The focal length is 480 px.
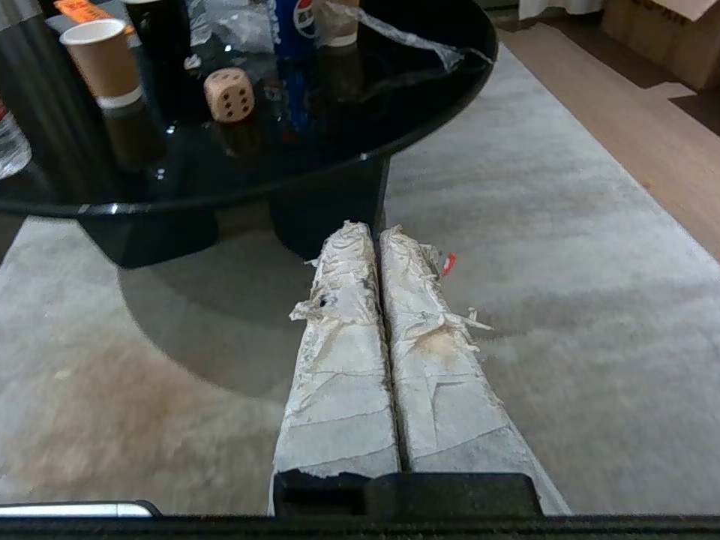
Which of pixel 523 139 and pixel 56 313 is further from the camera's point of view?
pixel 523 139

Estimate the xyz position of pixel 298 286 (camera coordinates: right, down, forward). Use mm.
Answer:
(-130, 35, 991)

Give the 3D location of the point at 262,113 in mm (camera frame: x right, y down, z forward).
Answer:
(-129, -206, 629)

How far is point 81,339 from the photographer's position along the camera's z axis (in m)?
0.91

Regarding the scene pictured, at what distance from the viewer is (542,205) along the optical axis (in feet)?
3.77

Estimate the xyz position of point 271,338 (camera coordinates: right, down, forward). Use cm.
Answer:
(-17.0, 13.0, 90.2)

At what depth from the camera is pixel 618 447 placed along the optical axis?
0.74 m

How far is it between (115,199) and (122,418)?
461mm

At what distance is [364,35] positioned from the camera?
0.79 metres

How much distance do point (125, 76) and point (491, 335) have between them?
72.4 centimetres

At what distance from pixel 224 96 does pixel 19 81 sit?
426 millimetres

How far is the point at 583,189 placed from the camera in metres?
1.19

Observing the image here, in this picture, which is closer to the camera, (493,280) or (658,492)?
(658,492)

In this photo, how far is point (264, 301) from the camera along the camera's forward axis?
0.97 m

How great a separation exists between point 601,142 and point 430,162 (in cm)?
47.1

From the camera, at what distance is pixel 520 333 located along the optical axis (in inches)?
35.26

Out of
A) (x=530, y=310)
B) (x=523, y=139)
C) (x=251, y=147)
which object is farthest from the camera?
(x=523, y=139)

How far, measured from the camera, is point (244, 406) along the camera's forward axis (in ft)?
2.64

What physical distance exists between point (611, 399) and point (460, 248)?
1.350 feet

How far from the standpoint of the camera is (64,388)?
0.84 meters

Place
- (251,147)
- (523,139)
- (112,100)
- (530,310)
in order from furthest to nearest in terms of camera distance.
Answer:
(523,139)
(530,310)
(112,100)
(251,147)

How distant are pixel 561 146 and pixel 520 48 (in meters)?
0.64

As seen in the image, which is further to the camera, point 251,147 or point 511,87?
point 511,87
